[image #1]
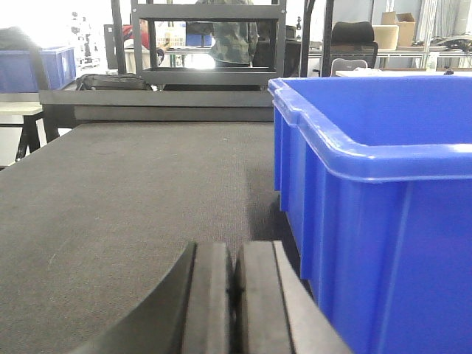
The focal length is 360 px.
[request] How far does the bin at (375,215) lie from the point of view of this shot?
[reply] Around 21.0 centimeters.
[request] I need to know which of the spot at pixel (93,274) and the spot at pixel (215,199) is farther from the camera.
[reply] The spot at pixel (215,199).
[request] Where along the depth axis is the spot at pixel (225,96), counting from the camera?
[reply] Around 101.5 centimeters.
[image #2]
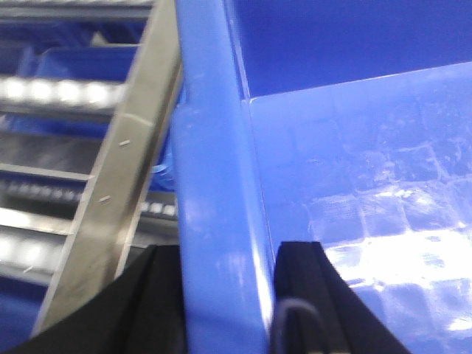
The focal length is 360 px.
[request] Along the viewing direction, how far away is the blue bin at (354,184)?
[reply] Around 27.1 centimeters.
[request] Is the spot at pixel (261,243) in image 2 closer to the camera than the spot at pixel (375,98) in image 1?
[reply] Yes.
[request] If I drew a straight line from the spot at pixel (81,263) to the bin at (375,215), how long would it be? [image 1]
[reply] Around 30.3 centimeters.
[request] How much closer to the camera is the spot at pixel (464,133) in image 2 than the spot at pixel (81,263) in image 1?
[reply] 10.4 centimeters.
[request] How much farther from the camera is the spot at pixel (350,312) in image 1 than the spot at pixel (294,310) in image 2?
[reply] 15.7 centimeters.
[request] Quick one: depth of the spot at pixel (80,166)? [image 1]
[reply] Around 66.5 centimeters.
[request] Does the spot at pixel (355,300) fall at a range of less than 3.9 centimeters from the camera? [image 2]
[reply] No.
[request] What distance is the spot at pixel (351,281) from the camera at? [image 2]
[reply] Around 25.5 centimeters.
